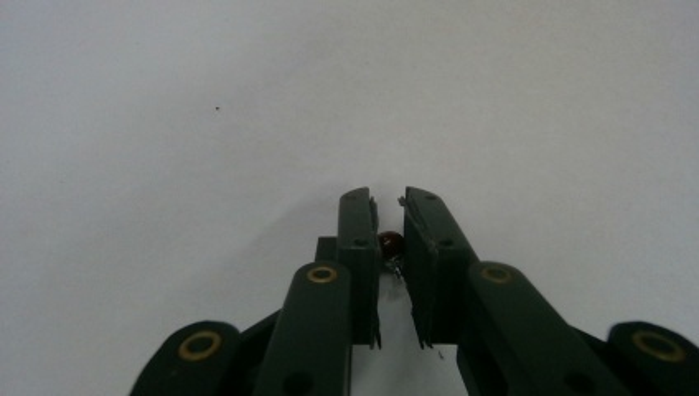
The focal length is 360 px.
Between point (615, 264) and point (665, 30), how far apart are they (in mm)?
114

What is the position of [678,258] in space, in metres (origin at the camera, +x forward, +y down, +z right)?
(0.116, 0.020, 0.108)

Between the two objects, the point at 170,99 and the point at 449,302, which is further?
the point at 170,99

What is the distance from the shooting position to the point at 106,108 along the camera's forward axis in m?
0.13

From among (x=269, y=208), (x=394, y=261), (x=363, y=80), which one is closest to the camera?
(x=394, y=261)

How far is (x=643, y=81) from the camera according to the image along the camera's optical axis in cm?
14.3

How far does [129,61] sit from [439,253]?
0.448 ft

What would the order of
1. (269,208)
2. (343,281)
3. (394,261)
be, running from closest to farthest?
1. (343,281)
2. (394,261)
3. (269,208)

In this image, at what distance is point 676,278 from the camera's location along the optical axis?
11.4cm

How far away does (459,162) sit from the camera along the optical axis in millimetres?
126

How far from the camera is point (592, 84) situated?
0.464 ft

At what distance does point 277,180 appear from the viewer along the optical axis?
0.12 m

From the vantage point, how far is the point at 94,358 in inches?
3.89

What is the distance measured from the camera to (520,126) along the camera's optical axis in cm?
13.3

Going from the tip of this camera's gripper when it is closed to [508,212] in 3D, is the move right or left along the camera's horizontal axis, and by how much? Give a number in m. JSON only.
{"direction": "right", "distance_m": 0.044}

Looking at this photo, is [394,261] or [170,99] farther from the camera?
[170,99]

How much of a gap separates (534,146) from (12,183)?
17.9 cm

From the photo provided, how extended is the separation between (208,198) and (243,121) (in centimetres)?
3.1

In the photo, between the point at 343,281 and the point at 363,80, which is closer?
the point at 343,281

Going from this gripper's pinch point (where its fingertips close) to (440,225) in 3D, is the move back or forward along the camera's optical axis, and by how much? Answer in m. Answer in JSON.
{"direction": "back", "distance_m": 0.032}

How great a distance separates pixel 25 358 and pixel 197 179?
0.07m

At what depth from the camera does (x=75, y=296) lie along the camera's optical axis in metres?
0.10

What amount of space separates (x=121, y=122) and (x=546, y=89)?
0.524 ft

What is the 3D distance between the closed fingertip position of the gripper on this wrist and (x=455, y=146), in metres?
0.04

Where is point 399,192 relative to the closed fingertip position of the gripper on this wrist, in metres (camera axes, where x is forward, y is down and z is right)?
(0.007, -0.010, 0.007)

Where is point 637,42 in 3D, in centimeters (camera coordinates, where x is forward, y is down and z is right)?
(15.1, -6.6, 12.2)

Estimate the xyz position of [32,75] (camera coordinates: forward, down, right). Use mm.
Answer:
(132, -46, -118)
